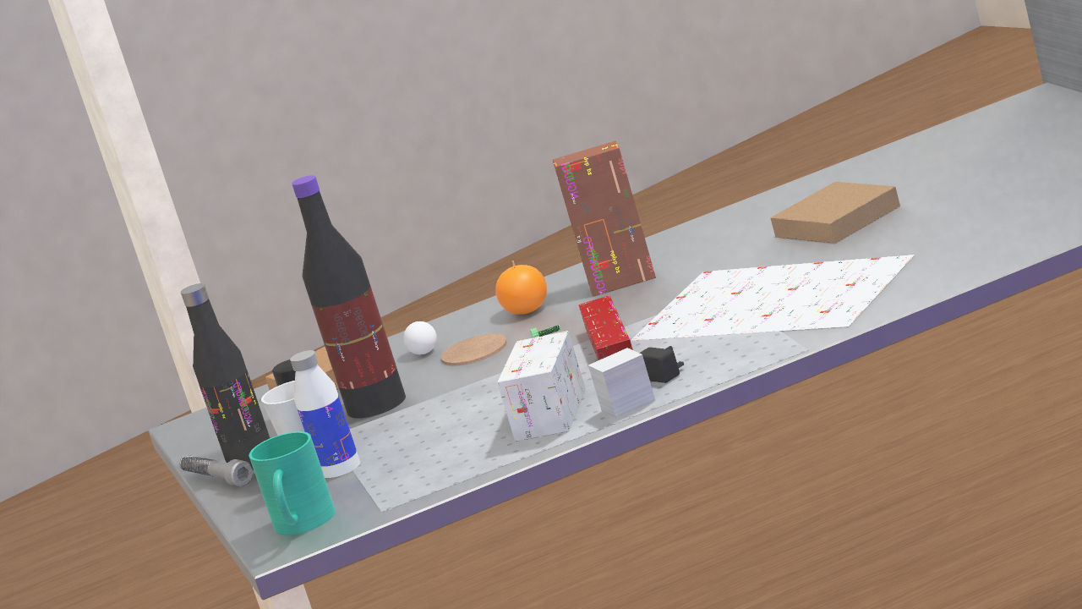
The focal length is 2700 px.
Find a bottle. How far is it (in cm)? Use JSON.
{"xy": [223, 380], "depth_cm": 321.7}
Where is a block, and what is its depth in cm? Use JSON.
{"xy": [621, 382], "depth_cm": 307.5}
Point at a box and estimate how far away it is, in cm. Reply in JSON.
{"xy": [541, 386], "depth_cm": 306.8}
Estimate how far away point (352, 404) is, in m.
3.317
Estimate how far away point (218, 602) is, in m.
5.285
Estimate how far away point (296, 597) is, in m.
4.568
